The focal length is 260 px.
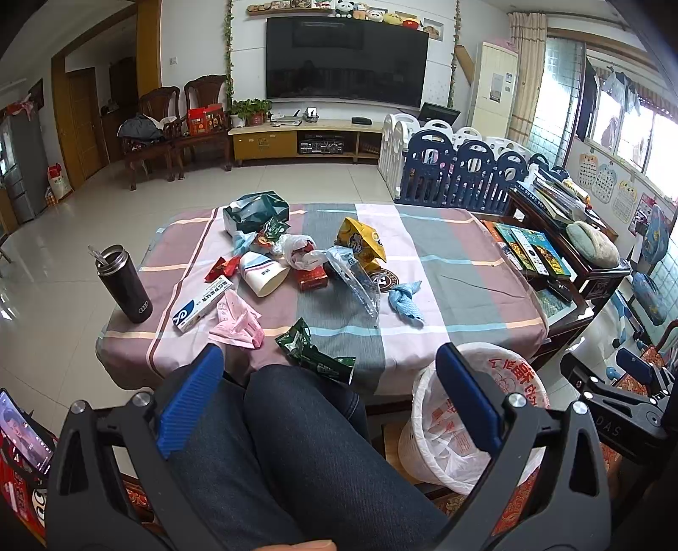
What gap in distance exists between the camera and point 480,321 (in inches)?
18.17

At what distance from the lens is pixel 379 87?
2194 mm

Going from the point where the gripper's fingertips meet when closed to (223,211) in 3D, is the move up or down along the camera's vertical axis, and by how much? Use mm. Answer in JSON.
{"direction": "up", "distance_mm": 191}

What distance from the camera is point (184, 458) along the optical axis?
0.186 meters

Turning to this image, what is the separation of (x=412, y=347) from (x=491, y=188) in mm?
1892

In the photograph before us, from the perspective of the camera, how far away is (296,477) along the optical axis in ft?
0.701

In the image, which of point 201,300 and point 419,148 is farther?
point 419,148

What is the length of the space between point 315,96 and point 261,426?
280.9 centimetres

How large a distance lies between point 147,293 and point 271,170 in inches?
80.62

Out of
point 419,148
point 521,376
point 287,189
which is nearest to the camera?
point 521,376

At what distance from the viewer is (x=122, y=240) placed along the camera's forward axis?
1.489 meters

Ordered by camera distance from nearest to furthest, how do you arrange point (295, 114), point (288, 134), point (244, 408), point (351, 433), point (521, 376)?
point (351, 433) < point (244, 408) < point (521, 376) < point (288, 134) < point (295, 114)

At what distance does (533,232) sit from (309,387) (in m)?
0.901

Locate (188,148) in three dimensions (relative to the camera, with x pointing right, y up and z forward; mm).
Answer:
(-1561, 1380, 2372)

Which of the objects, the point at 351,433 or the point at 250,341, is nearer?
the point at 351,433

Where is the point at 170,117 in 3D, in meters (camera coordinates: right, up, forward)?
(-1.667, 1.635, 2.023)

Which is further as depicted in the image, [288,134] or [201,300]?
[288,134]

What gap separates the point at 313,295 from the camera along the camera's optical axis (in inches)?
19.78

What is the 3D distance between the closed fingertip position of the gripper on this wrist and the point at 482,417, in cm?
8.3

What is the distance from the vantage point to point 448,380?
100mm

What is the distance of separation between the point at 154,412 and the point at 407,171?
6.146 ft

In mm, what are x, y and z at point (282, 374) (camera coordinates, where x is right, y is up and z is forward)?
(-57, -127, 305)

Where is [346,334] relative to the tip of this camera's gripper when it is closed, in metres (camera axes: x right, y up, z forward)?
(0.031, -0.070, 0.304)

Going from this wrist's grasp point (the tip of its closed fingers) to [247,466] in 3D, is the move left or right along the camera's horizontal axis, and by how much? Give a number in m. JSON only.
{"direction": "left", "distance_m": 0.092}

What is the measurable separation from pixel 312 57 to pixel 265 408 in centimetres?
283.6

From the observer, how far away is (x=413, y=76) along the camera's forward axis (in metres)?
2.091

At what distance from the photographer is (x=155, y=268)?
539 millimetres
